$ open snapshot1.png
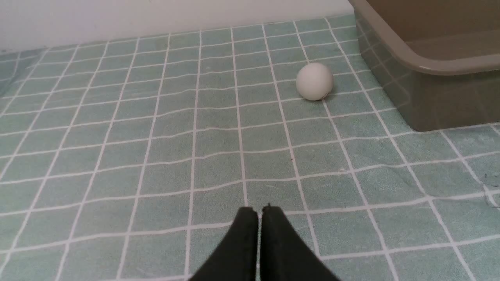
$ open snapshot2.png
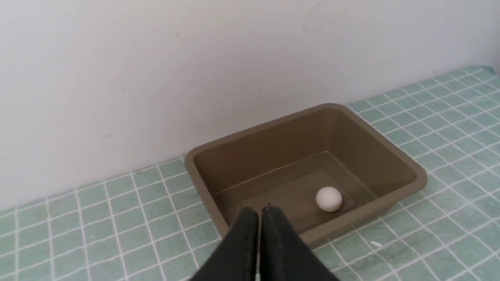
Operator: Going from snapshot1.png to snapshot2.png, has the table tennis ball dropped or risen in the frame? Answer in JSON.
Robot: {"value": "dropped"}
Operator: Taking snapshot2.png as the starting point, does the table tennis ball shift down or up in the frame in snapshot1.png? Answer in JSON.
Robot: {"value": "up"}
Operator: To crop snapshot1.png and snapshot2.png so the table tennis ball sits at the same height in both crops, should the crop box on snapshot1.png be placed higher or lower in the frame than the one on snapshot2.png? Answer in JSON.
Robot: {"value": "higher"}
